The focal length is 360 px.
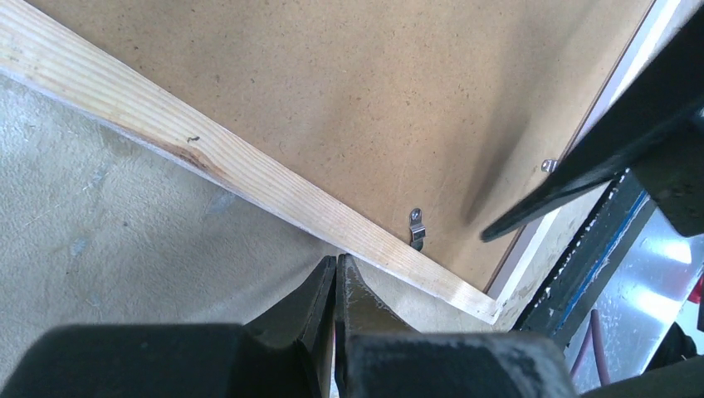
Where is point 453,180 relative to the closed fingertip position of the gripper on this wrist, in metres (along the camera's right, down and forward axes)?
(0.055, -0.036, 0.029)

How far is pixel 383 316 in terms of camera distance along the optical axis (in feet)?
0.27

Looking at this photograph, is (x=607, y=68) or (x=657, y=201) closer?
(x=657, y=201)

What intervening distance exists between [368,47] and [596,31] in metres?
0.16

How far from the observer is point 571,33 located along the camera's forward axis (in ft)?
0.63

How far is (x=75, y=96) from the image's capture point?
0.09 meters

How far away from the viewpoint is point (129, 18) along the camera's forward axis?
0.09 metres

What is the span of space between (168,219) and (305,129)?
54mm

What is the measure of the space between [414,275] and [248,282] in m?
0.08

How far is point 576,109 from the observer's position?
22.0 cm

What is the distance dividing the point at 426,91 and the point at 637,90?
73 mm

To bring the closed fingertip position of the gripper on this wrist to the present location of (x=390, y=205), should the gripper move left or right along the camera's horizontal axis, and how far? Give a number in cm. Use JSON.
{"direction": "right", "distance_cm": 2.2}

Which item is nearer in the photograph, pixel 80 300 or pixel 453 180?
pixel 80 300

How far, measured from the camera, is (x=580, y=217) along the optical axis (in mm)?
311

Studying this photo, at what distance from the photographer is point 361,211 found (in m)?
0.15

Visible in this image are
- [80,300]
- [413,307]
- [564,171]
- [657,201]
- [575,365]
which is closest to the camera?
[80,300]

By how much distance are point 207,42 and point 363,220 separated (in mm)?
84

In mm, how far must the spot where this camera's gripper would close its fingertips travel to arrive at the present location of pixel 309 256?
14

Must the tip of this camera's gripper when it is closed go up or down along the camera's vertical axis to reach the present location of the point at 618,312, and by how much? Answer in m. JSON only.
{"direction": "down", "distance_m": 0.114}

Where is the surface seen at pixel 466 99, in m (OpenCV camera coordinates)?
(0.050, -0.047, 0.164)

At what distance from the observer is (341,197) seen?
0.465 feet

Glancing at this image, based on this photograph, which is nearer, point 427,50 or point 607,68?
point 427,50

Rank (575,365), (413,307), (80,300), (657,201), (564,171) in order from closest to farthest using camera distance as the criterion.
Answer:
(80,300), (564,171), (657,201), (413,307), (575,365)

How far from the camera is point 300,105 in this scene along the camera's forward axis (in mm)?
121

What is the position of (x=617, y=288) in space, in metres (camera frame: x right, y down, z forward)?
(0.304, 0.101, 0.413)

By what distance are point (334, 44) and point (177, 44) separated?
0.162ft

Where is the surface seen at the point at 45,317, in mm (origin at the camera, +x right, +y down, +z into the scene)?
(-92, 34, 104)
